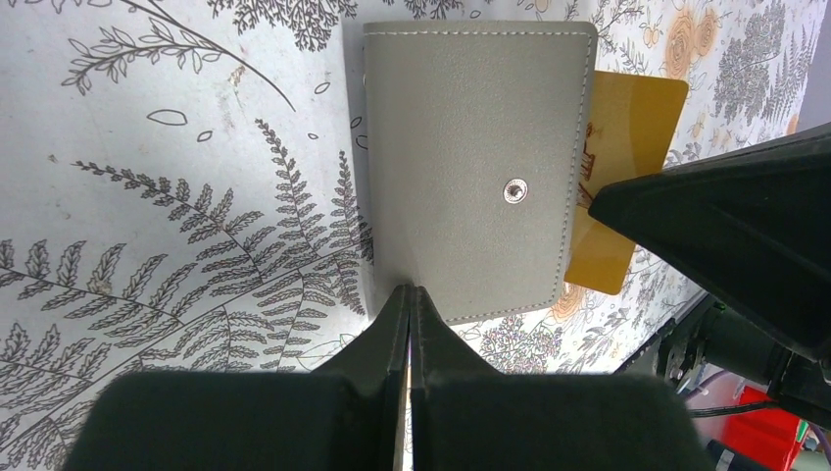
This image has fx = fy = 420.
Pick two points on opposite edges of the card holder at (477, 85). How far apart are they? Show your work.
True size: about 7.3 cm
Edges: (369, 172), (577, 172)
Size in the image = 577 - 369 = 208 px
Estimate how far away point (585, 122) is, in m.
0.143
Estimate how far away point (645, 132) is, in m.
0.145
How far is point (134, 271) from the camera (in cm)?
10.9
